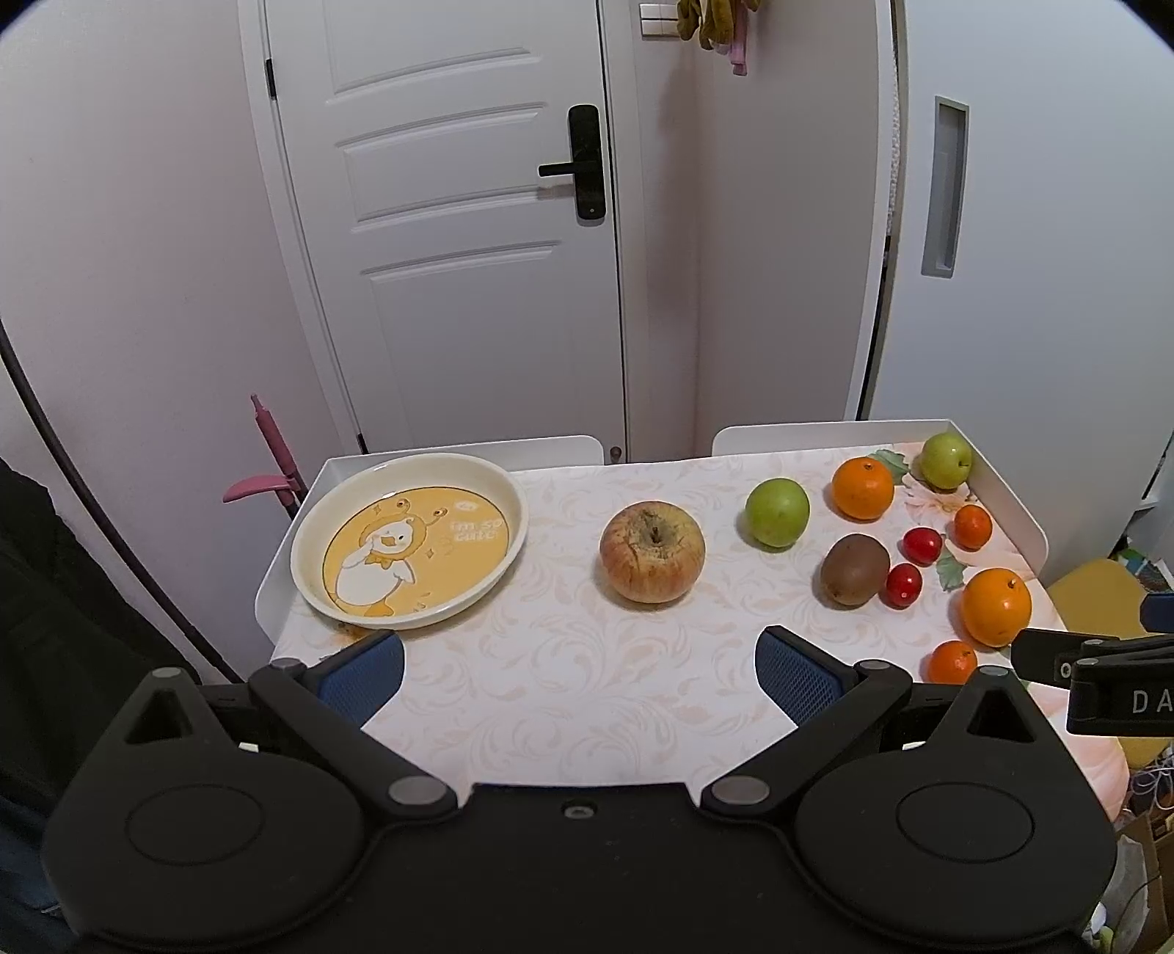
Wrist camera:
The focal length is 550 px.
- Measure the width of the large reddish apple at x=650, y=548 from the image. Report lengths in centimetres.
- 7.1 centimetres
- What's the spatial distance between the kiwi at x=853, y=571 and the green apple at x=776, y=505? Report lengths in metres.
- 0.078 metres
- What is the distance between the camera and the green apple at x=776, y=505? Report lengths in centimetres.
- 39.9 centimetres
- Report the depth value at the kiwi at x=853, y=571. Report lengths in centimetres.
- 35.7 centimetres
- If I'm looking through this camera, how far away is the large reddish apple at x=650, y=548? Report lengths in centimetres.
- 35.8 centimetres
